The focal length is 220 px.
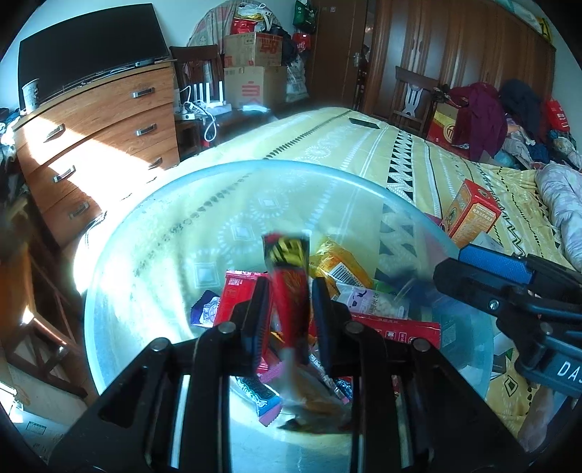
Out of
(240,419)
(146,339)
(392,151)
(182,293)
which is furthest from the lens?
(392,151)

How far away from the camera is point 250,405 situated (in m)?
0.164

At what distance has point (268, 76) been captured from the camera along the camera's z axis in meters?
1.247

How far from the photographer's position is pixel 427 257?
227 mm

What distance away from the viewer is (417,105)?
145.4cm

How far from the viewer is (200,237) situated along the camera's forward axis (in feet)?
1.014

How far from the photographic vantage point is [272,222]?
1.156 feet

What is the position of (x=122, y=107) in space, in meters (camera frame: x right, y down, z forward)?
(-0.650, -0.489, 0.600)

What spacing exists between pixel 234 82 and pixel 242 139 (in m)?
1.023

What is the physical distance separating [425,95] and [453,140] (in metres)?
0.499

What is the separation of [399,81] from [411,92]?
0.473 feet

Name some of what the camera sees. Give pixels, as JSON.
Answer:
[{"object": "bowl", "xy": [120, 233]}]

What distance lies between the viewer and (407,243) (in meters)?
0.254

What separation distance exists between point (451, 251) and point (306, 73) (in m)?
2.703

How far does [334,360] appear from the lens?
0.063m

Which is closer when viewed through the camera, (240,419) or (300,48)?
(240,419)

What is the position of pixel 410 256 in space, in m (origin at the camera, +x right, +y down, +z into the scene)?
(0.158, 0.032, 0.252)

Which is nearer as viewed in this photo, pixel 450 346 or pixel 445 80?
pixel 450 346
